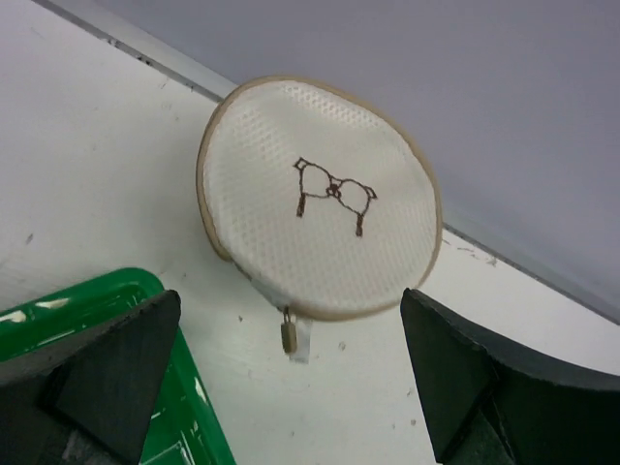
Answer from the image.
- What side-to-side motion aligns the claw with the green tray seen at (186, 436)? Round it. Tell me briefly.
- Should be 3 inches to the left.
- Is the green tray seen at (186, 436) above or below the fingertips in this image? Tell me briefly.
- In the image, the green tray seen at (186, 436) is below the fingertips.
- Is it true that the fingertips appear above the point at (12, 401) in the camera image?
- Yes.
